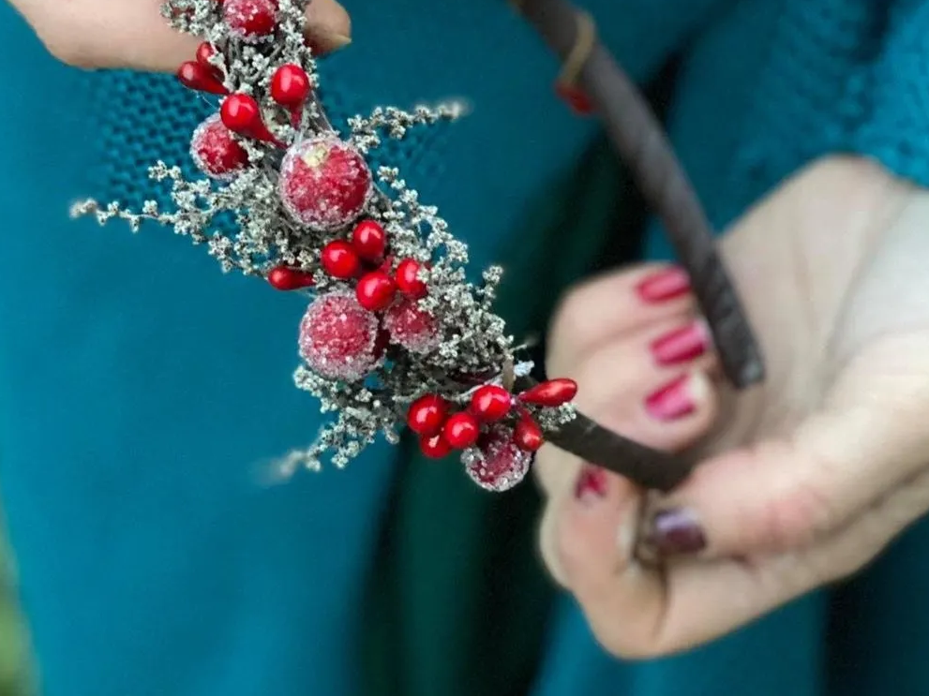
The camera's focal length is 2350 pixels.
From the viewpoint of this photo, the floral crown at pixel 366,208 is 44.4 cm away.
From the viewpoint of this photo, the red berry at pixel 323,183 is 42.9 cm away.
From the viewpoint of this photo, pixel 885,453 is 57.8 cm away.
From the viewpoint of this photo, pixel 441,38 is 61.7 cm away.
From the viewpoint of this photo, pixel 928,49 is 60.6 cm away.
